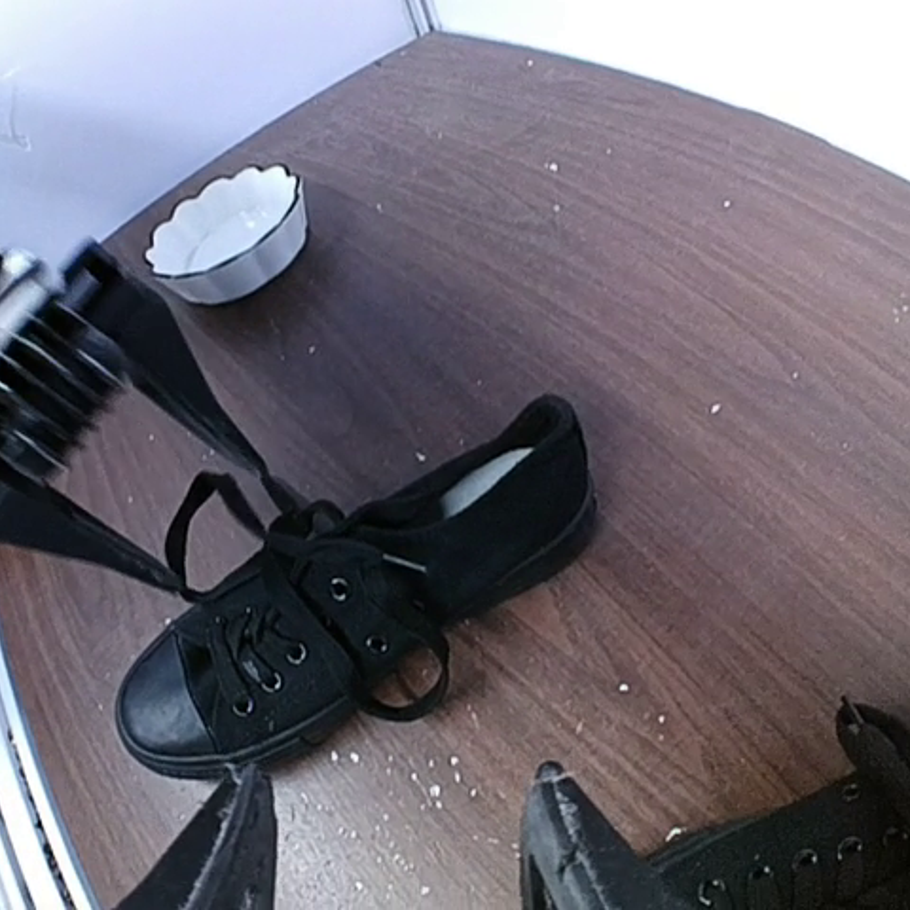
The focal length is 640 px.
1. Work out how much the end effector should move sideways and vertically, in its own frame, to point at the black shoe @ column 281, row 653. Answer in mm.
left 45 mm, then down 92 mm
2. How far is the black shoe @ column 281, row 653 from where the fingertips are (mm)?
about 172 mm
